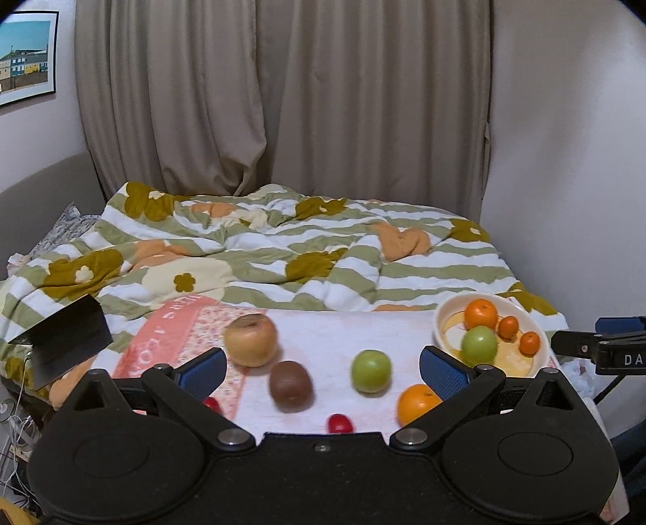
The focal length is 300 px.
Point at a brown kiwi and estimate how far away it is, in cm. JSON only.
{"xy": [291, 387], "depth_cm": 32.6}
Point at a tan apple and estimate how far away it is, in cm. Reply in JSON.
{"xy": [251, 340], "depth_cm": 36.0}
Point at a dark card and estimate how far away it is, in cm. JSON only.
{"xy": [69, 335], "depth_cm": 62.3}
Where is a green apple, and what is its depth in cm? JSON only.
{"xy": [479, 346], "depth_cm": 36.3}
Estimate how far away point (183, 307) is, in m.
0.480
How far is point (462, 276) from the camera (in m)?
0.888
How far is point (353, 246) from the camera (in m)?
0.946
